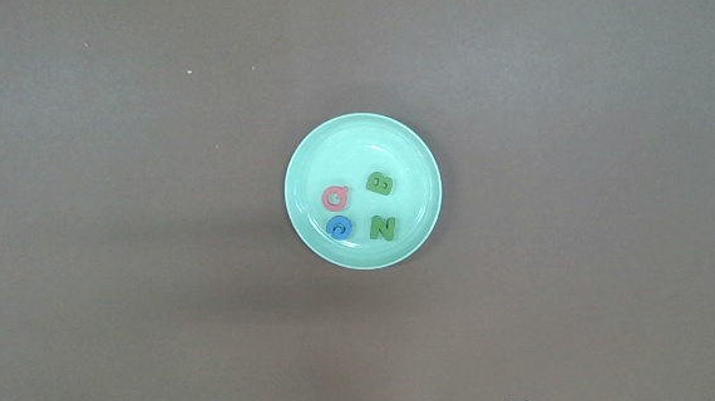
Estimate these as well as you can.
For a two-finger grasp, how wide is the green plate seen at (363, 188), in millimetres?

~196 mm

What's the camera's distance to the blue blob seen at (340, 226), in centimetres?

~63.7 cm

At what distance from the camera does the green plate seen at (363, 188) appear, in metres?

~0.631 m

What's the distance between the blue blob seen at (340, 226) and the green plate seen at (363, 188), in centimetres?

~5.8 cm

